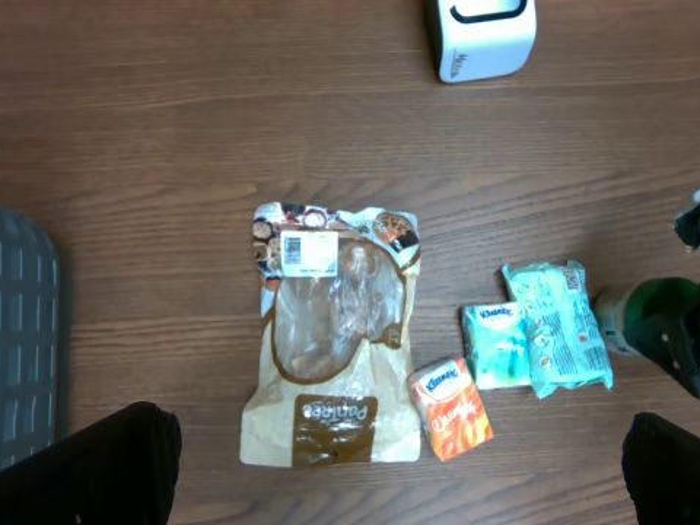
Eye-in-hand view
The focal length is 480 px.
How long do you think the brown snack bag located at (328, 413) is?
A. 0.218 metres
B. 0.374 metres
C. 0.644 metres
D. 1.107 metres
A. 0.218 metres

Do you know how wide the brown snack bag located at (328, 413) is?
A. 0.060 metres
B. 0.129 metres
B. 0.129 metres

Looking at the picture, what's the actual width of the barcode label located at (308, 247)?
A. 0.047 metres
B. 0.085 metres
A. 0.047 metres

